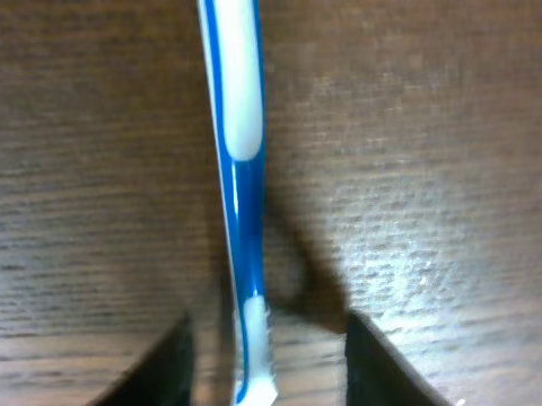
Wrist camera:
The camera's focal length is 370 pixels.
From the fingertips, the distance to the toothbrush at (229, 16) comes to 7.4 cm.
